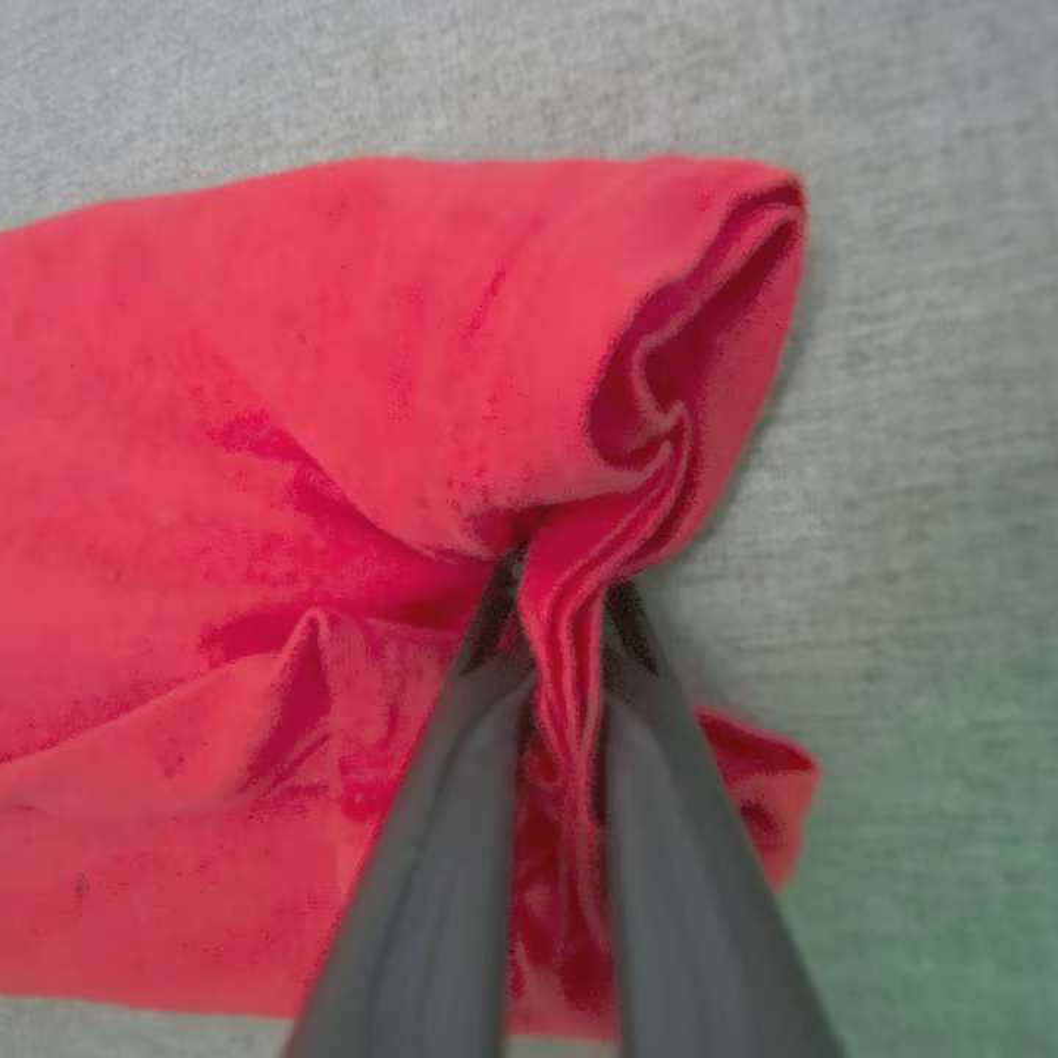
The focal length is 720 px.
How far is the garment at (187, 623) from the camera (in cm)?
11.3
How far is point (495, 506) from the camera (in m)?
0.082
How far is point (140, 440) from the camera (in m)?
0.108
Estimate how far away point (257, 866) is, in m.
0.104
